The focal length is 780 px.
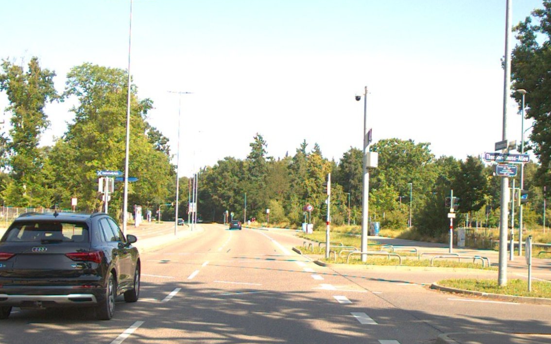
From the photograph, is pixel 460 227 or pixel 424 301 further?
pixel 460 227

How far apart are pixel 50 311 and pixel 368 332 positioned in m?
4.36

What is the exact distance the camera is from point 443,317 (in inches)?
502

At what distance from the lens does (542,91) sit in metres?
50.1

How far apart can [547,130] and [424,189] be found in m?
16.5

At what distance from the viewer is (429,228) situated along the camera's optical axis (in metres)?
62.4

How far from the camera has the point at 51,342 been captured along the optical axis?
31.2ft

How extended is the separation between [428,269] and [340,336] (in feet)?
54.5

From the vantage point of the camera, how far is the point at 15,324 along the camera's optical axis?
36.0 ft

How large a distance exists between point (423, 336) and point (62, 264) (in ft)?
16.4

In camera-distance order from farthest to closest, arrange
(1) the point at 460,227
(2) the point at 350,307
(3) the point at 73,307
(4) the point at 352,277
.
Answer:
(1) the point at 460,227 > (4) the point at 352,277 > (2) the point at 350,307 > (3) the point at 73,307

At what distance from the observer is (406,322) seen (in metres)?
11.9

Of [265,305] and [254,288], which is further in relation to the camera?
[254,288]

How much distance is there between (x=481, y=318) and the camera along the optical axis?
1288 centimetres

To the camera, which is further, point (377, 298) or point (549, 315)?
point (377, 298)

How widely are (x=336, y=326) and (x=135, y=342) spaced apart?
10.6ft

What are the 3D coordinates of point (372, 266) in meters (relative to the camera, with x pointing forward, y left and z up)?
(26.51, -3.28, -3.05)

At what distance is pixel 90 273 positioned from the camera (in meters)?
10.6

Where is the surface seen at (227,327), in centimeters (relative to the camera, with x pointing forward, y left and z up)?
(1117, 68, -212)

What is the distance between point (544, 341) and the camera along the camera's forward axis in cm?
962

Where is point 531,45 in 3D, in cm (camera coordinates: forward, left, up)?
(5191, -1681, 789)

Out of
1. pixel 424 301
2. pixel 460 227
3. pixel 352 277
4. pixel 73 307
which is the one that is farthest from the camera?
pixel 460 227

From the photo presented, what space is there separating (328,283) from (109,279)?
853 centimetres
